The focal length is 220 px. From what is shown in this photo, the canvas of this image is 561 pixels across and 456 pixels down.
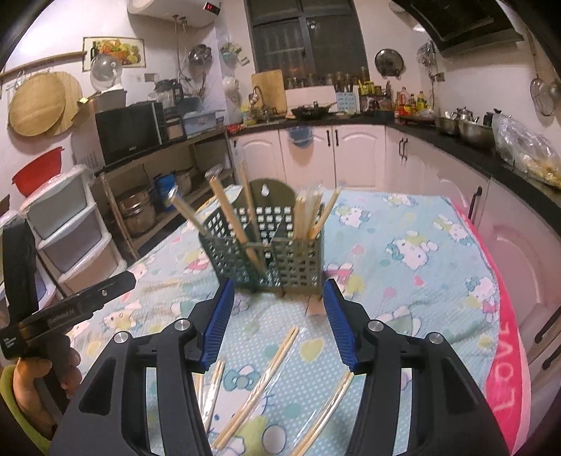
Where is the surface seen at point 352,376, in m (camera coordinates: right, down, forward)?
(0.084, 0.167, 0.196)

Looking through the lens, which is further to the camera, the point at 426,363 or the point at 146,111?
the point at 146,111

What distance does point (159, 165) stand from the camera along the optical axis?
4.584 ft

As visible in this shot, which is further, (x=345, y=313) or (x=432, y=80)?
(x=432, y=80)

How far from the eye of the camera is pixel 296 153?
1.610 meters

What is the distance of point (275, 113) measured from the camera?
6.312ft

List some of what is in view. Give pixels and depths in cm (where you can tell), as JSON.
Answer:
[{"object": "green perforated utensil holder", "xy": [298, 267], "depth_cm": 29.1}, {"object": "pink towel", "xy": [505, 351]}, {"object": "cartoon-cat tablecloth", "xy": [403, 291], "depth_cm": 28.0}]

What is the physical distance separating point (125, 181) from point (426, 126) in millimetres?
1783

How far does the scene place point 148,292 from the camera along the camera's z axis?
352mm

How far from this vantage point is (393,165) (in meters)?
1.256

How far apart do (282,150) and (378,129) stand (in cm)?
77.2

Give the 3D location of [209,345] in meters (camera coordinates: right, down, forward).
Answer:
(-0.027, 0.044, 0.072)

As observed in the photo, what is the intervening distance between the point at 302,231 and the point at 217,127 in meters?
1.694

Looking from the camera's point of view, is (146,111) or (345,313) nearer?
(345,313)

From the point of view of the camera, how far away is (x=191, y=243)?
49.7 cm

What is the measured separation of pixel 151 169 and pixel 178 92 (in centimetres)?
58.3

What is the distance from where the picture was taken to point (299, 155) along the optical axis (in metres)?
1.612

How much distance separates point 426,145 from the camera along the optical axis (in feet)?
2.335
